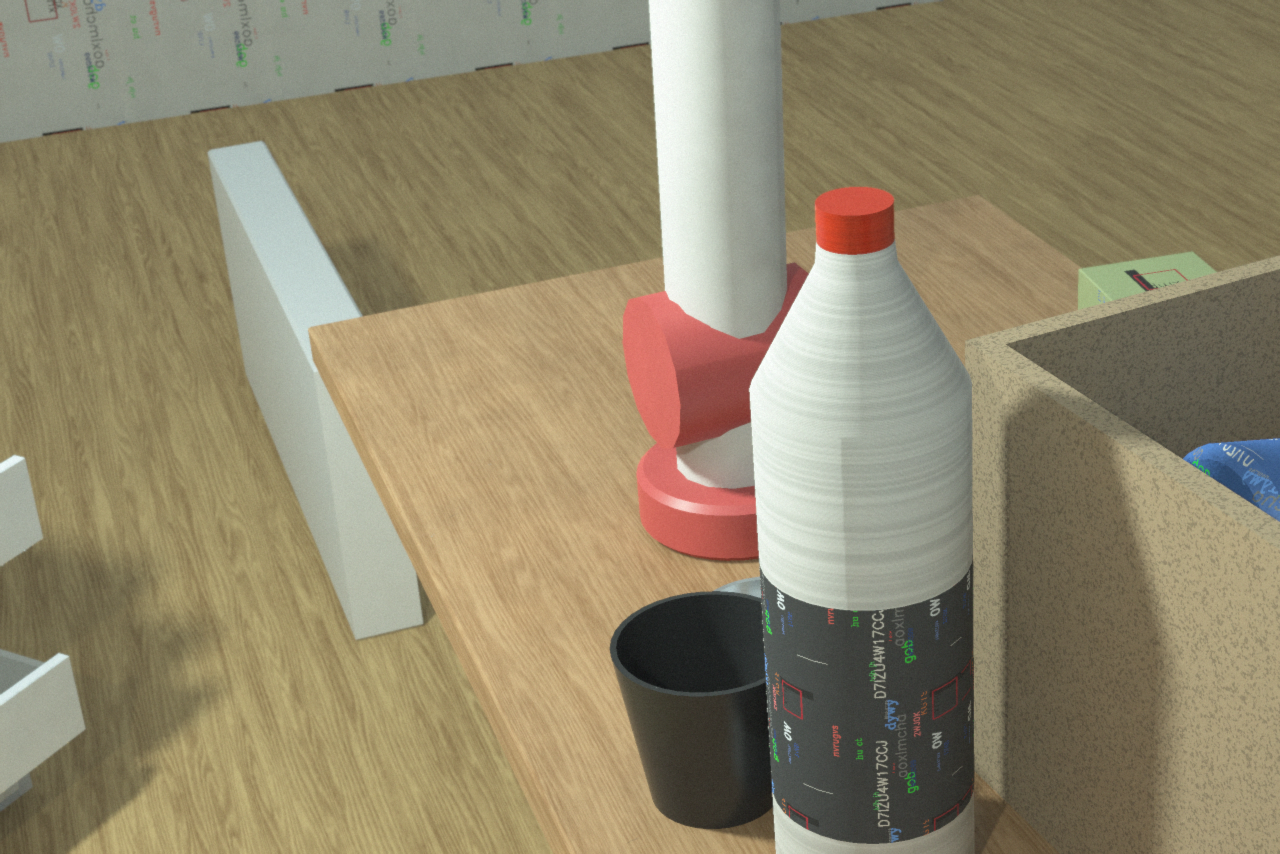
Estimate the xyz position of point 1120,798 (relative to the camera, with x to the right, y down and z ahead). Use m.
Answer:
(0.199, 0.154, 0.900)

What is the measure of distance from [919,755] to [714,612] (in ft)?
0.52

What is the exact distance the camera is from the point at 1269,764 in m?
0.79

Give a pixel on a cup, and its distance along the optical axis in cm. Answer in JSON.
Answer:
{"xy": [700, 731], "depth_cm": 95.9}

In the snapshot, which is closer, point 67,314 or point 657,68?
point 657,68

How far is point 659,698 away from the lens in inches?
37.57

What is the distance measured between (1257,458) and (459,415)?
2.133 feet

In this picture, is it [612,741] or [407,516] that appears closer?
[612,741]

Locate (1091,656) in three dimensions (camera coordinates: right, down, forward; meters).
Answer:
(0.185, 0.094, 0.893)

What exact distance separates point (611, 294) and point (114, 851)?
0.81 metres

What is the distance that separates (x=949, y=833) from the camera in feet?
3.04

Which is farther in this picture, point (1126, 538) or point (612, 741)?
point (612, 741)

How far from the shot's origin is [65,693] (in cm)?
194.1

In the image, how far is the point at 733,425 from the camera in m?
1.19

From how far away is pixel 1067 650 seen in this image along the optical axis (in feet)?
2.99

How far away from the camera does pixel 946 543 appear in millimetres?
861

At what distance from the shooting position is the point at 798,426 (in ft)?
2.74

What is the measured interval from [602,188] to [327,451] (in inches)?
52.69
